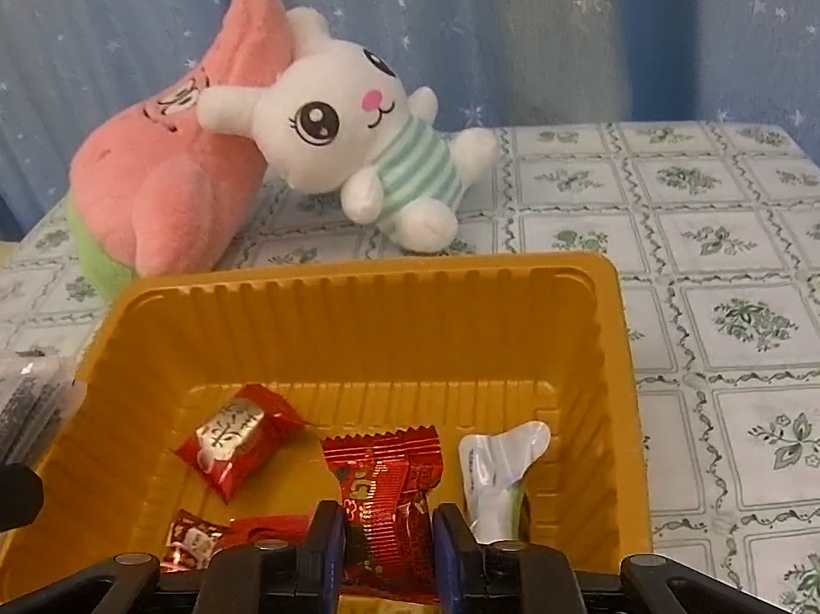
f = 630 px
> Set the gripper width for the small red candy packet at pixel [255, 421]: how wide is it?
35 mm
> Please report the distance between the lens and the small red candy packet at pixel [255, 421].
308 mm
